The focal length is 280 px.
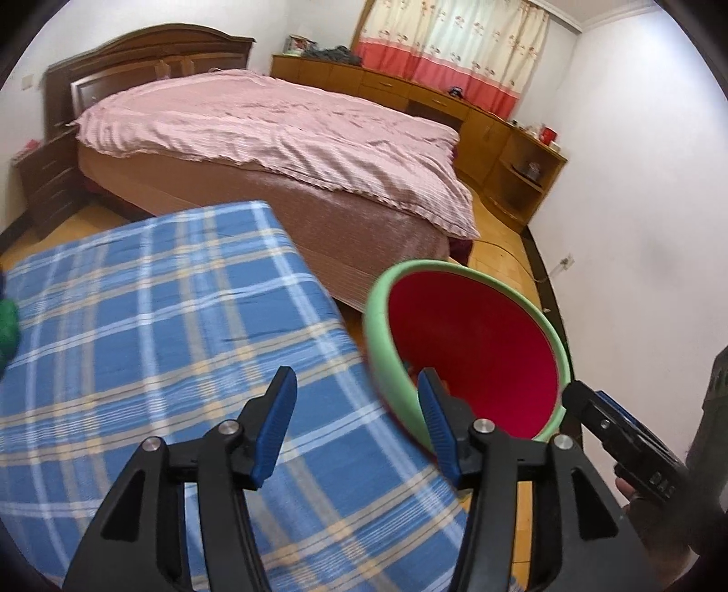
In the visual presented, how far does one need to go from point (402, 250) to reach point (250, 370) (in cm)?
55.5

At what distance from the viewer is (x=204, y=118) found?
76.7 cm

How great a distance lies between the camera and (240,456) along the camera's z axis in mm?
66

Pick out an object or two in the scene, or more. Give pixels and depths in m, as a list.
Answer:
- plaid-covered bench [150, 346]: 0.184 m

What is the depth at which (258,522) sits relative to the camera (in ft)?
0.419

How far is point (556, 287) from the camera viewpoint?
135.8cm

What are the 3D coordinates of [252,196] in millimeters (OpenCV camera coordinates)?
(-300, -290, 693)

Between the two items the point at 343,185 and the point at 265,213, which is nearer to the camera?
the point at 265,213

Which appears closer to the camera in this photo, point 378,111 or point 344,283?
point 344,283

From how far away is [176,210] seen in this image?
2.630 ft

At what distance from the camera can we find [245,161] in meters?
0.656

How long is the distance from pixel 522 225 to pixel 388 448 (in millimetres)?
2395

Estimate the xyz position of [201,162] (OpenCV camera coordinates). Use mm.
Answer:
(-477, -414, 665)

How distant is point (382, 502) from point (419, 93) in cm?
306.1

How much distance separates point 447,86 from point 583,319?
2.676 m

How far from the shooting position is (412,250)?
2.264 ft

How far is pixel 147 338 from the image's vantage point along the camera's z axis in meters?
0.187

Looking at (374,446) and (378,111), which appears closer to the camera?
(374,446)
